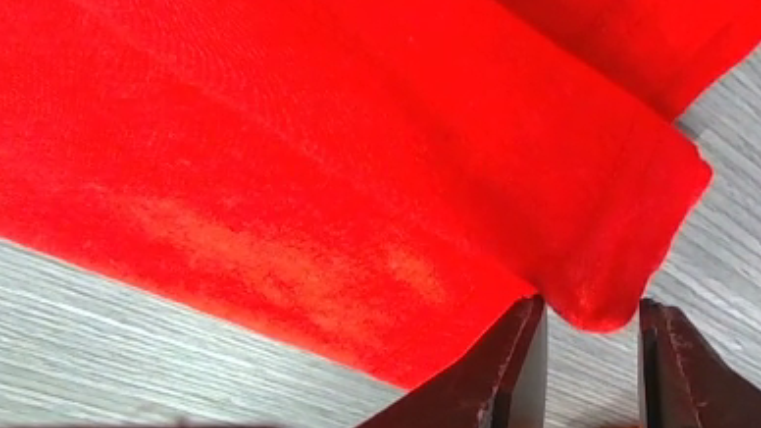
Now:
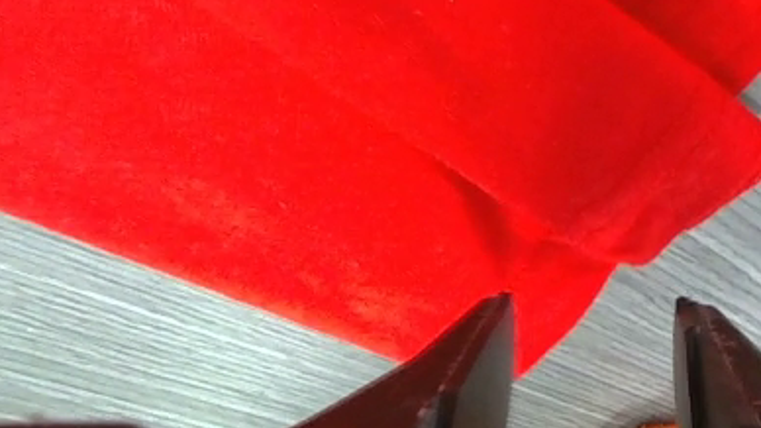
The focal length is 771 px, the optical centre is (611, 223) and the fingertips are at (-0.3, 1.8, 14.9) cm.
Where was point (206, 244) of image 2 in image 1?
[174, 260]
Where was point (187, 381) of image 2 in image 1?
[156, 389]
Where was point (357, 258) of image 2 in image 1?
[317, 272]
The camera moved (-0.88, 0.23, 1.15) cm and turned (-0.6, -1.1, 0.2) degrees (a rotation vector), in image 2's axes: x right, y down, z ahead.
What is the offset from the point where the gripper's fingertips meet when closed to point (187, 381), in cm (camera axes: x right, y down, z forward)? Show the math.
Match in image 1: (156, 389)
Lens distortion: small
With the camera's turn undone = (156, 389) rotated by (0.6, 1.1, -0.2) degrees = (177, 380)
Disparity in x = 177 - 187 = -10 px
Pixels from centre = 177 - 611 = -434 px
Depth = (focal length * move right - pixels from centre * move ahead) / disparity = (771 * (-0.88) - (-434) * 1.15) / (-10) = (-678.48 - (-499.1)) / (-10) = -179.38 / (-10) = 17.9 cm
Right of the camera: about -10.0 cm
Down from the camera: about 3.7 cm
Offset = (right, down, depth) - fingertips = (-10.0, 3.7, 17.9) - (-0.3, 1.8, 14.9) = (-9.7, 1.9, 3.0) cm
Would the fingertips close on that exact spot? no
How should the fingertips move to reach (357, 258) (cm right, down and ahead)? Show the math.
Match in image 1: (317, 272)
Lens distortion: small
With the camera's turn undone = (317, 272) rotated by (0.6, 1.1, -0.2) degrees = (334, 265)
Disparity in x = 334 - 357 = -23 px
Pixels from centre = 334 - 611 = -277 px
Depth = (focal length * move right - pixels from centre * move ahead) / disparity = (771 * (-0.88) - (-277) * 1.15) / (-23) = (-678.48 - (-318.55)) / (-23) = -359.93 / (-23) = 15.6 cm
Right of the camera = (x - centre x) * depth / focal length = (357 - 611) * 15.6 / 771 = -5.1 cm
Down from the camera = (y - centre y) * depth / focal length = (258 - 223) * 15.6 / 771 = 0.7 cm
Offset = (right, down, depth) - fingertips = (-5.1, 0.7, 15.6) - (-0.3, 1.8, 14.9) = (-4.8, -1.1, 0.7) cm
Would the fingertips close on that exact spot? maybe
